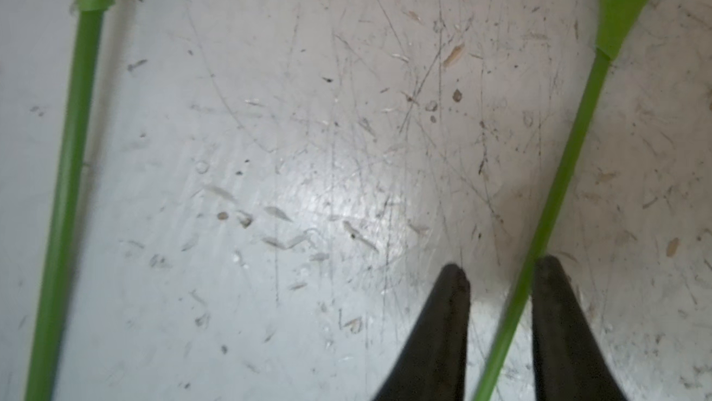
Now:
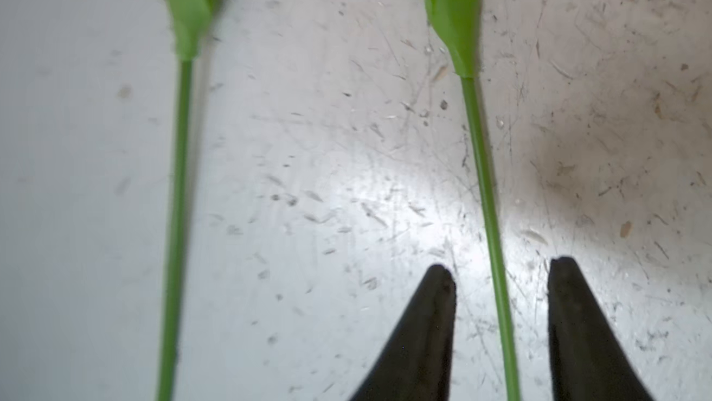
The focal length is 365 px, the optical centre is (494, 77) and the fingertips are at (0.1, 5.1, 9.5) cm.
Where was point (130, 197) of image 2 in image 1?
out of view
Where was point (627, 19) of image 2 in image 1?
out of view
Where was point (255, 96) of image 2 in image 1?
[196, 78]
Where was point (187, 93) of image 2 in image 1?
[91, 70]
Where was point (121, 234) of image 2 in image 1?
out of view
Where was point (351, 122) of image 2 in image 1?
[332, 116]
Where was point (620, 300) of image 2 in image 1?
[664, 330]
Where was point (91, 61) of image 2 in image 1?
out of view
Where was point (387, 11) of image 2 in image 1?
out of view
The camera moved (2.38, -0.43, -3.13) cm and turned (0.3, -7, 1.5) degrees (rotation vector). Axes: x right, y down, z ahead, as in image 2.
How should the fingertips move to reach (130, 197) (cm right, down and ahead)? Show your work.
Same point in image 1: out of view, so can't triangulate
Estimated depth ≈ 16.5 cm
Right of the camera ≈ -16.6 cm
Down from the camera ≈ 5.1 cm
Offset = (right, down, depth) - fingertips = (-16.6, 5.1, 16.5) - (0.1, 5.1, 9.5) = (-16.7, 0.0, 7.0) cm
Between the fingers? no
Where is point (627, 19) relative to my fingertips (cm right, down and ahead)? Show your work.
Same point in image 1: out of view, so can't triangulate
Estimated depth ≈ 14.5 cm
Right of the camera = (x - centre x) · depth / focal length = (627 - 494) · 14.5 / 365 = 5.3 cm
Down from the camera = (y - centre y) · depth / focal length = (19 - 77) · 14.5 / 365 = -2.3 cm
Offset = (right, down, depth) - fingertips = (5.3, -2.3, 14.5) - (0.1, 5.1, 9.5) = (5.2, -7.4, 5.0) cm
Between the fingers? no
